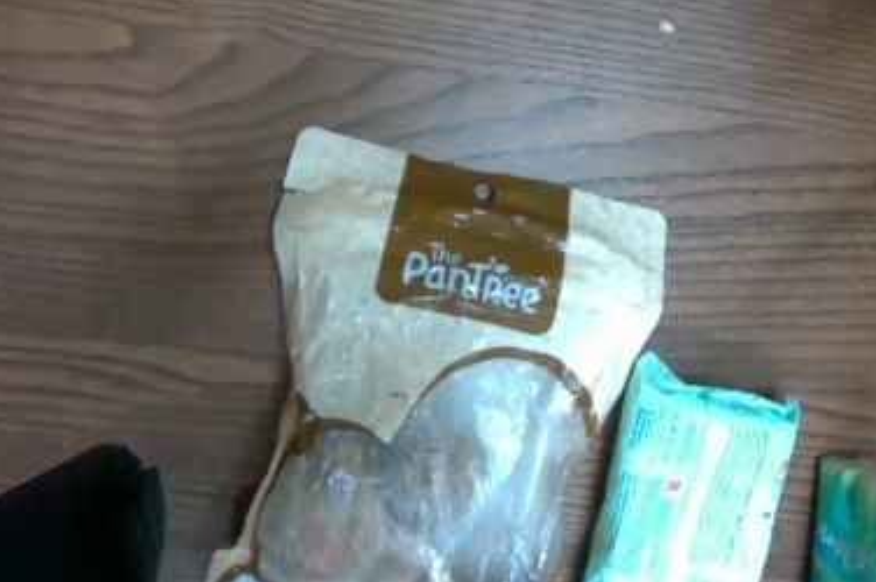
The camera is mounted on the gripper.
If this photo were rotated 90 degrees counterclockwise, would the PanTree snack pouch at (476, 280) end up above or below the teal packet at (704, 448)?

below

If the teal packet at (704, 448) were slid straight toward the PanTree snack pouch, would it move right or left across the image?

left

